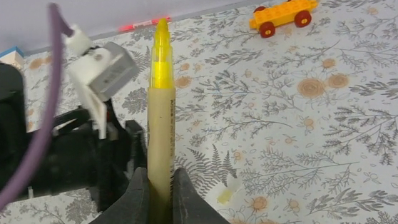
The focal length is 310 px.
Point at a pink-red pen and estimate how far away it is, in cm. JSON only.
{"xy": [143, 24], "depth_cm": 72.6}
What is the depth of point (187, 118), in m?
0.543
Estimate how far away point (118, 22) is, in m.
0.745
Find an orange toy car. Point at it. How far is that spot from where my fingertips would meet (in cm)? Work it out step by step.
Where the fingertips would meet: pixel (161, 174), depth ≈ 14.9 cm
Orange toy car: pixel (282, 14), depth ≈ 55.4 cm
Forward = object depth − fingertip depth = 55.4 − 14.9 = 40.5 cm
Right of the fingertips ≈ 21.7 cm
Down from the fingertips ≈ -23.9 cm
Total distance = √(forward² + right² + down²) = √(40.5² + 21.7² + (-23.9)²) = 51.8 cm
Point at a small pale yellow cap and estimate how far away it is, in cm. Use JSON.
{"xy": [227, 194], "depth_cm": 45.2}
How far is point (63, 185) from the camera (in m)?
0.267
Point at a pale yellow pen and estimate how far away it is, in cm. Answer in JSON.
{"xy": [160, 105], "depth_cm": 11.6}
